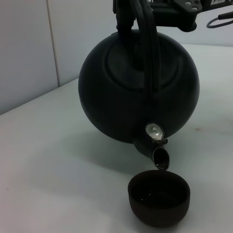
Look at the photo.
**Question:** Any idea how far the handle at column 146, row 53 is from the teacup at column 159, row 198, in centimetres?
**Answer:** approx. 13 cm

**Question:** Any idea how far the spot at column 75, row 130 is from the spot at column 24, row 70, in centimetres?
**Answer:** approx. 16 cm

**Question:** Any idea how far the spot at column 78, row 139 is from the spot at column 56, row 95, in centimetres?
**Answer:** approx. 17 cm

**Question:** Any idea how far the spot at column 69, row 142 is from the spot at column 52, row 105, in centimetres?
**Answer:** approx. 13 cm

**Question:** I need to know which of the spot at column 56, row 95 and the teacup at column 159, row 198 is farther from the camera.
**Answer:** the spot at column 56, row 95

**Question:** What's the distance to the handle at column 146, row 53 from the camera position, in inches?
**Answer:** approx. 9 in

